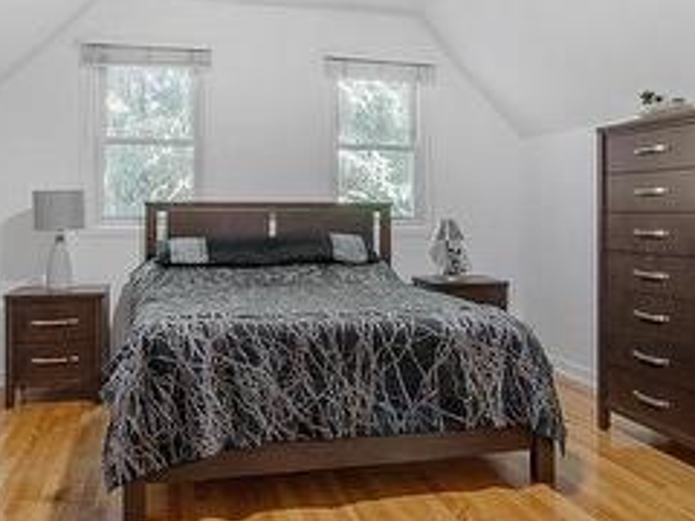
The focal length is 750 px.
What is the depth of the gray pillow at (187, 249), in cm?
402.0
